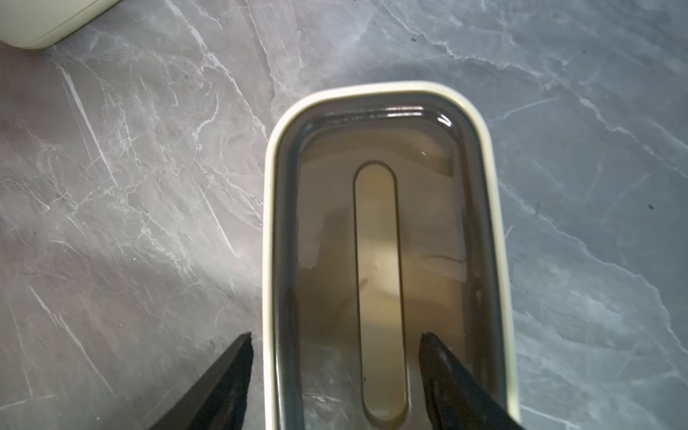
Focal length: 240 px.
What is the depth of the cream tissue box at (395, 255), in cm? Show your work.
Physical size ≈ 12.1 cm
Edge pixels: (263, 262), (505, 250)
Apparent size = √((505 − 263)² + (262 − 250)²) = 242 px
Depth = focal length × physical size / apparent size = 240 × 12.1 / 242 = 12.0 cm
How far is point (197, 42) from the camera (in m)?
0.23
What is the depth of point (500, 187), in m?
0.18
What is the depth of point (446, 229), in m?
0.12
